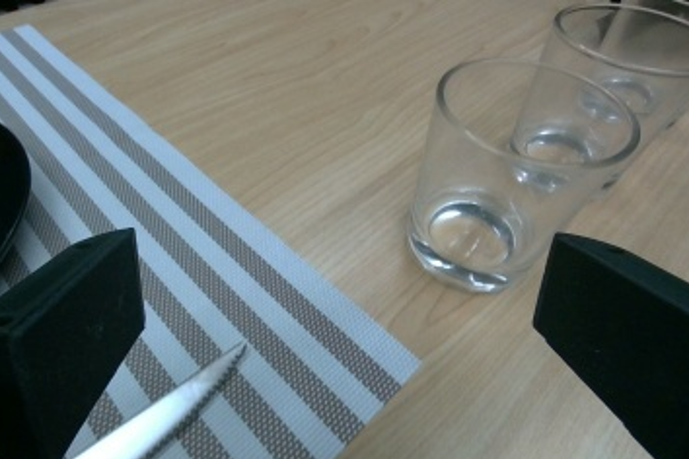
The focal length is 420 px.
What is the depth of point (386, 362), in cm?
18.1
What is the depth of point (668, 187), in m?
0.252
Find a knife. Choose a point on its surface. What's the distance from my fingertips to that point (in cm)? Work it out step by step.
Where the fingertips would meet: at (338, 257), depth ~ 11.2 cm
Knife: at (168, 409), depth ~ 16.4 cm
Forward = object depth - fingertip depth = 16.4 - 11.2 = 5.2 cm
Right of the fingertips ~ -6.1 cm
Down from the fingertips ~ 6.2 cm
Straight-line distance = sqrt(forward**2 + right**2 + down**2) = sqrt(5.2**2 + (-6.1)**2 + 6.2**2) = 10.1 cm
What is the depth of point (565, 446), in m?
0.160
